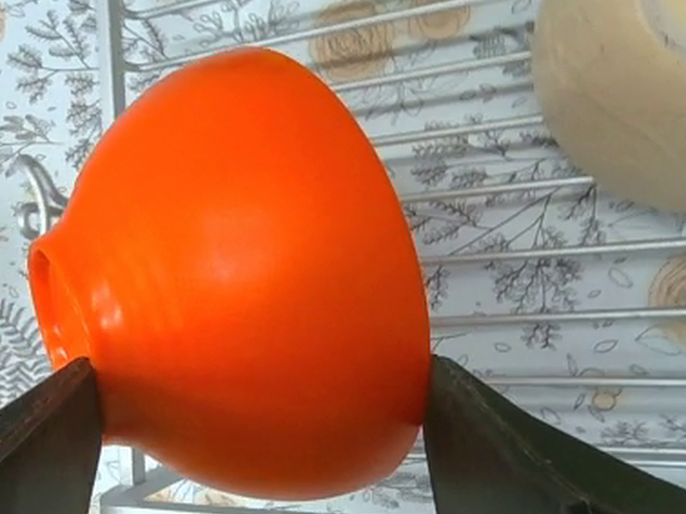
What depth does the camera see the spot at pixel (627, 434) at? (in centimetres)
29.2
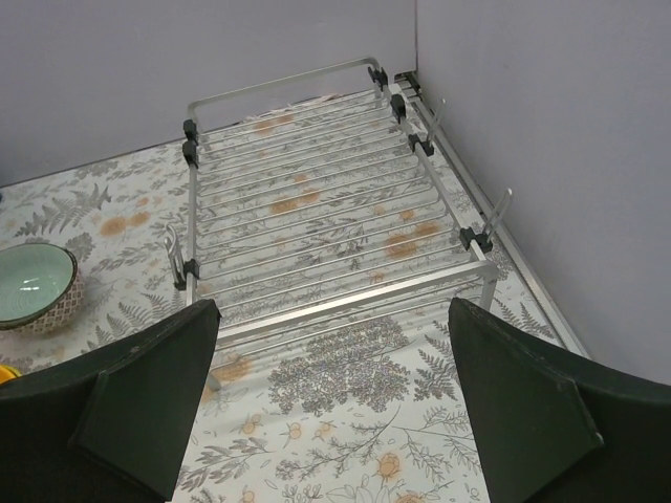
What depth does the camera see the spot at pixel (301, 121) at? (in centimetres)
70.8
